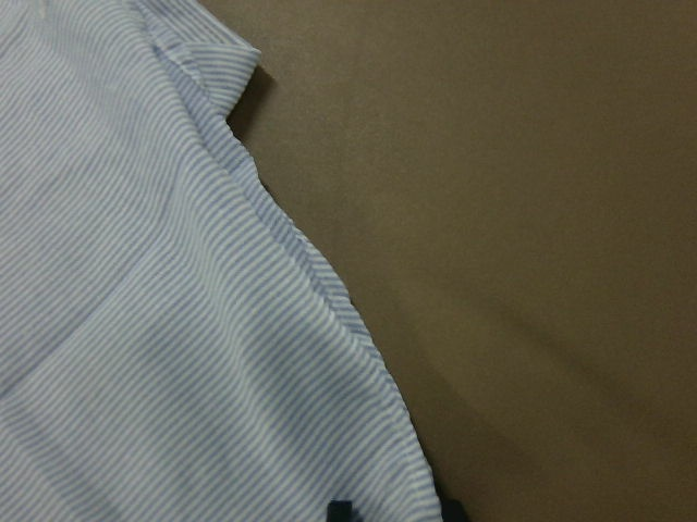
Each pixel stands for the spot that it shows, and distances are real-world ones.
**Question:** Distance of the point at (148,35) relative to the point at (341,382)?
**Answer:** Somewhere around 14.9 cm.

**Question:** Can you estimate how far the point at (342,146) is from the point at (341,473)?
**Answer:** They're about 11.0 cm apart.

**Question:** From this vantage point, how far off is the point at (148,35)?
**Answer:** The depth is 19.2 cm.

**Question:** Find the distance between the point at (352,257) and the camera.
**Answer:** It's about 17.2 cm away.

